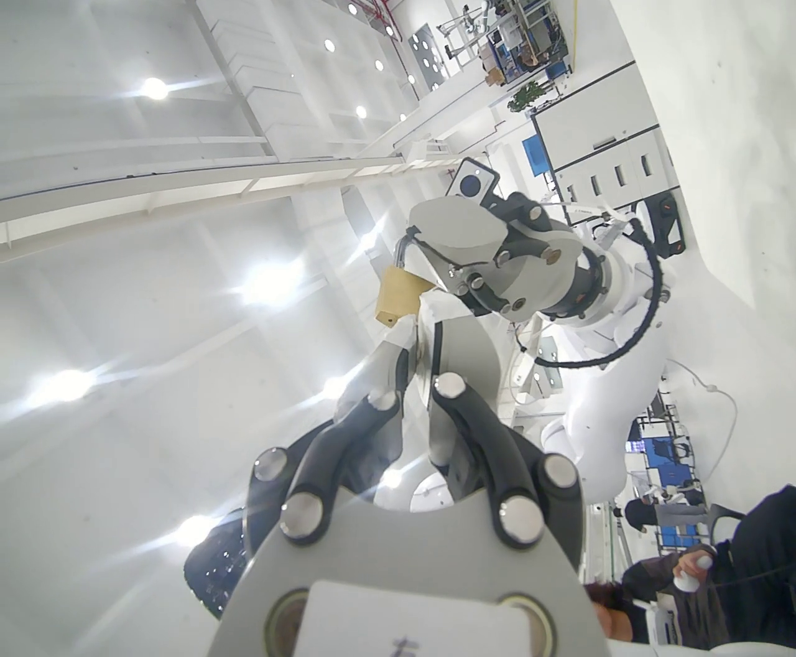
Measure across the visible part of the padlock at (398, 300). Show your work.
Physical span ≈ 3.4 cm
Opposite edges: (386, 326), (412, 274)
Apparent span = √((412 - 386)² + (326 - 274)²) = 58 px
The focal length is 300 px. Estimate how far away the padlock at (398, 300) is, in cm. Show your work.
Distance = focal length × physical span / apparent span = 300 × 3.4 / 58 = 17.6 cm
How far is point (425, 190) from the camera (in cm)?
590.6
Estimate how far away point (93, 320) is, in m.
2.24
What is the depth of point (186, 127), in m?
3.06
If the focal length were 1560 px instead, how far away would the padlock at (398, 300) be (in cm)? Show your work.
Distance = focal length × physical span / apparent span = 1560 × 3.4 / 58 = 91.4 cm
